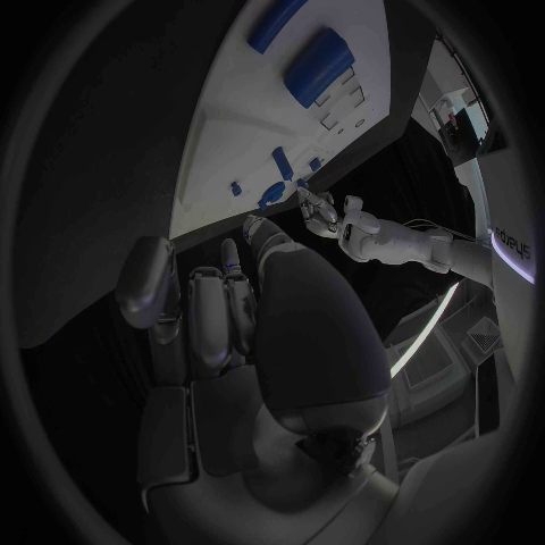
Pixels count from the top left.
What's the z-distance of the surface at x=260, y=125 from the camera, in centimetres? That's 13.3 cm.
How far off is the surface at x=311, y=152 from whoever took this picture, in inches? That's 10.4 in.
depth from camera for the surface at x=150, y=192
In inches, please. About 5.2 in.
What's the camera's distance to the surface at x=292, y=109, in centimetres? Estimated at 13.9 cm.
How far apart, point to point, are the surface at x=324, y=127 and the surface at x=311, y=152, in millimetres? Approximately 65 mm.
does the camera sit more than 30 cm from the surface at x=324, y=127 No.
